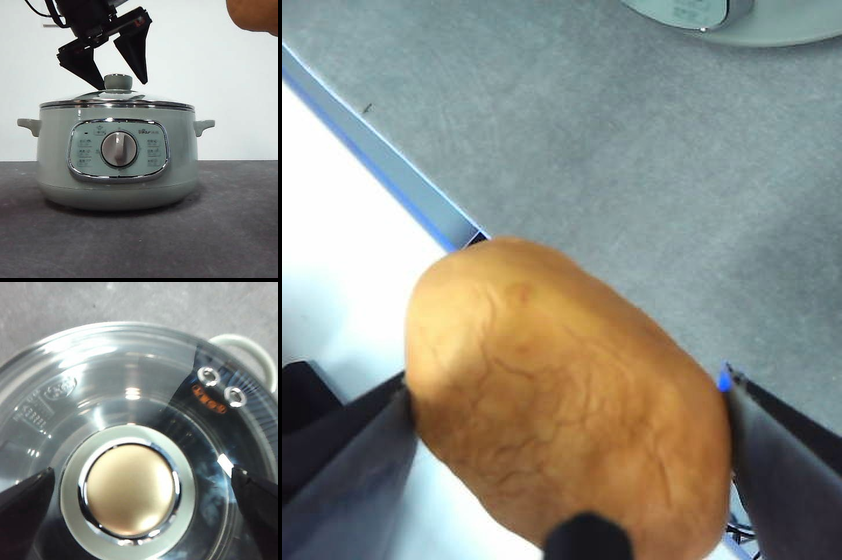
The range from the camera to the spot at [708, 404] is 10.7 cm.
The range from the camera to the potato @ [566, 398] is 9.9 cm.
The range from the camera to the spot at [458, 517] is 35.3 cm.
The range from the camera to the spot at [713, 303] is 31.2 cm.
